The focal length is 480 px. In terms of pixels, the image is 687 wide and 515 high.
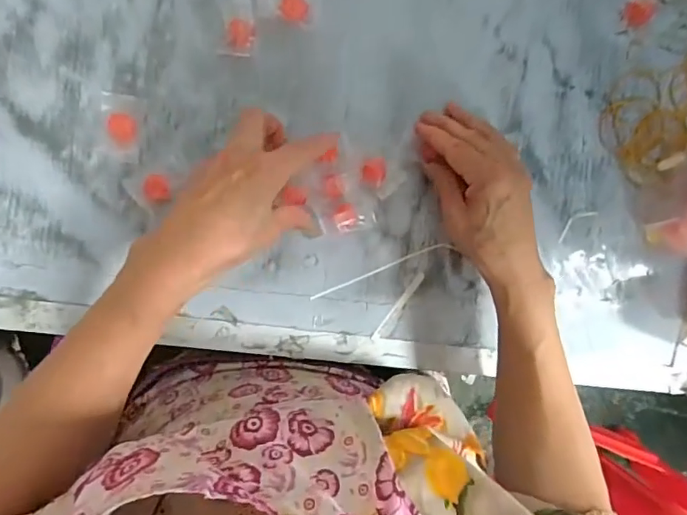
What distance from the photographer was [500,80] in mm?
419

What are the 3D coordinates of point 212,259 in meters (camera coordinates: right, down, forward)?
(-0.081, 0.001, 0.294)

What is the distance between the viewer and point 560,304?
0.44 m

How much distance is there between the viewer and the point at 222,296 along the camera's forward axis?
15.60 inches

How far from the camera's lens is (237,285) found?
399 mm

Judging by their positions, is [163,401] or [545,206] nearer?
[163,401]

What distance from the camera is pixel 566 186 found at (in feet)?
1.41

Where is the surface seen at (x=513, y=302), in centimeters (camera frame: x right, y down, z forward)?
(12.5, 3.3, 35.6)

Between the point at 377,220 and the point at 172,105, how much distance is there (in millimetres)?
191

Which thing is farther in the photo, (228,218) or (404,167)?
(404,167)

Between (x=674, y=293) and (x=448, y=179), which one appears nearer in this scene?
(x=448, y=179)

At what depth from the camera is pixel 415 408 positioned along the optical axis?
340 mm

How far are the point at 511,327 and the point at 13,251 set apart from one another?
1.263 feet

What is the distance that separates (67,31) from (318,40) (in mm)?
196

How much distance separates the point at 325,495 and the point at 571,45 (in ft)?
1.35

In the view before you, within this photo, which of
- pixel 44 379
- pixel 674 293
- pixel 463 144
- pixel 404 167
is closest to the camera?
pixel 44 379

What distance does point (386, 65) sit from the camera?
1.355 ft

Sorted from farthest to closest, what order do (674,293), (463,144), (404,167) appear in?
(674,293)
(404,167)
(463,144)

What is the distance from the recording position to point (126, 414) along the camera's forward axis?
0.38 meters

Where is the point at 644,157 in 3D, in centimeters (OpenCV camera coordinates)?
(26.9, -8.9, 43.6)

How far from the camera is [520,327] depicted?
356 mm

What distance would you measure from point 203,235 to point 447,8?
0.971 feet

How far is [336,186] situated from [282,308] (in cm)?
11.2
